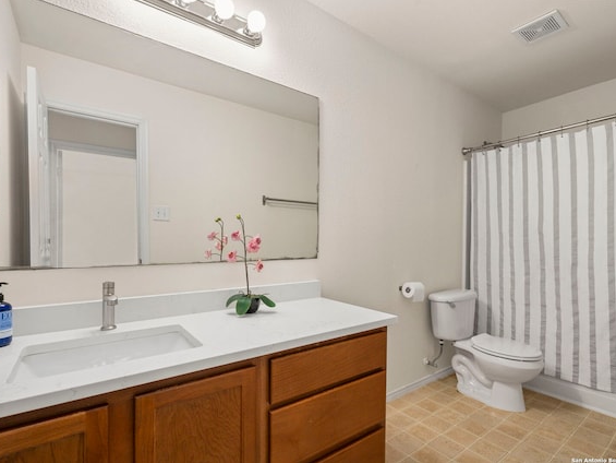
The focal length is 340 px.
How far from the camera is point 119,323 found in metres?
1.25

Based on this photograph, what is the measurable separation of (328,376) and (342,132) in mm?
1352

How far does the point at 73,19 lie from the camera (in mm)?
1213

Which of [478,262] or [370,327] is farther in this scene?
[478,262]

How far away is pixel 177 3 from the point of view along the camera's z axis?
1362 millimetres

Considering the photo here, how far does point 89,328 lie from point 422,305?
6.77 feet

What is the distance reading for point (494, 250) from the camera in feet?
8.52

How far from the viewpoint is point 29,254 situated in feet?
3.76

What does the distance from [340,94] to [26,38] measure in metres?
1.40

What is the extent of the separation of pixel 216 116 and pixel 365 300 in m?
1.35

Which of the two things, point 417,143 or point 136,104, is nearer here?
point 136,104

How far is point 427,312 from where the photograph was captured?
251cm

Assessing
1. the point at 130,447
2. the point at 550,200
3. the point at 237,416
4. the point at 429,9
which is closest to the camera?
the point at 130,447

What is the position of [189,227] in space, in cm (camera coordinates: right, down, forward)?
(-51, -2, 145)

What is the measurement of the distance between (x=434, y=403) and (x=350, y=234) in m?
1.30

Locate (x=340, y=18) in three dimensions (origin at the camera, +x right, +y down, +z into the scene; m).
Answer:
(0.19, -1.23, 1.92)

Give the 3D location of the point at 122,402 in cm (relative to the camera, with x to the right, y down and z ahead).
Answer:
(-44, 40, 80)

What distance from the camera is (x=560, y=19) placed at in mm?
1840

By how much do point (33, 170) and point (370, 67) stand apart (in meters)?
1.82

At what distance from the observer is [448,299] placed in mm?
2372

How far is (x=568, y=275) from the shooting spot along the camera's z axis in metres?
2.21

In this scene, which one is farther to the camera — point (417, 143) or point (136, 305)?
point (417, 143)

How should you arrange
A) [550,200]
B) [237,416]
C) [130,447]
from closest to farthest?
[130,447] < [237,416] < [550,200]
